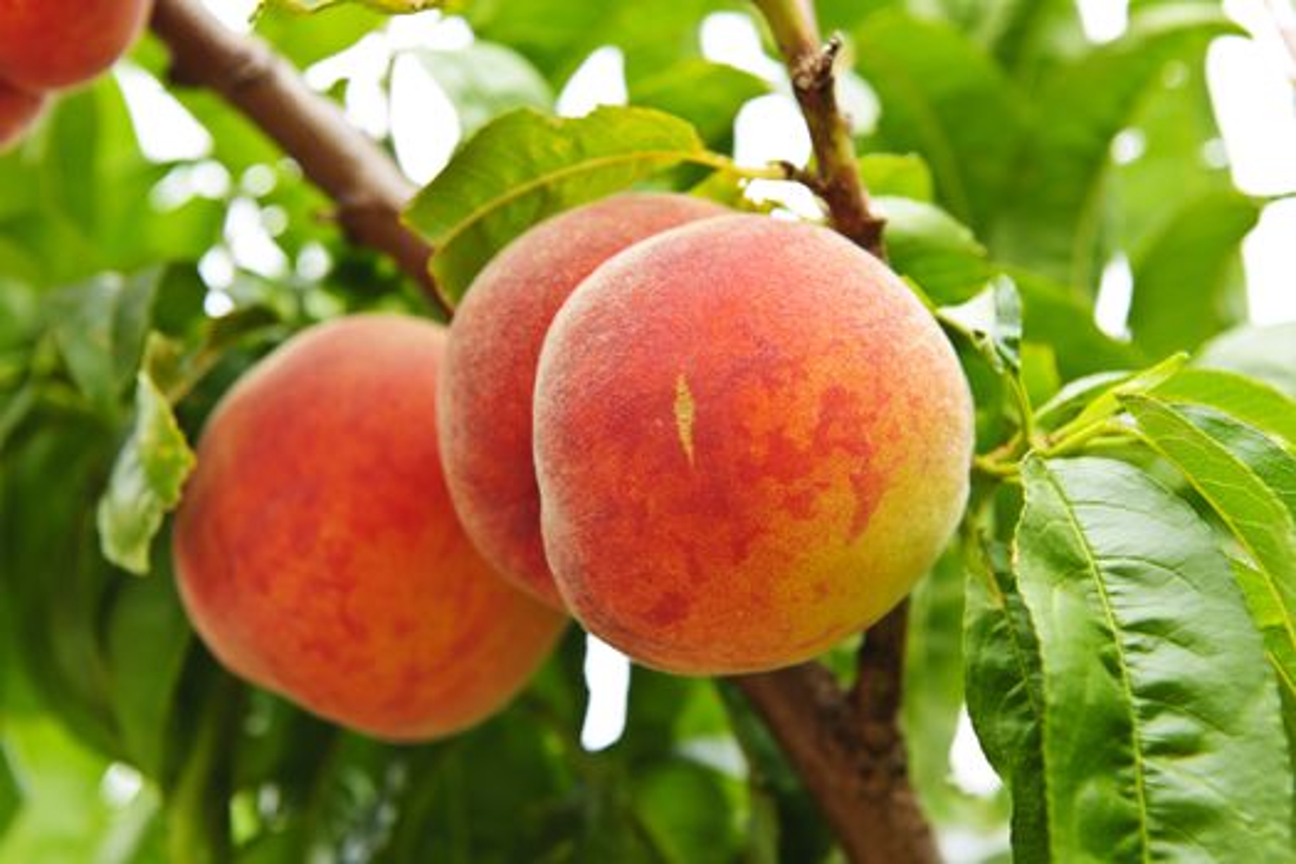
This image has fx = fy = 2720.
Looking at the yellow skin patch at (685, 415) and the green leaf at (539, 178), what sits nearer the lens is the yellow skin patch.
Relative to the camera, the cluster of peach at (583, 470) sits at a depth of 433 mm.
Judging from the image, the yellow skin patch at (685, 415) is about 14 mm long.
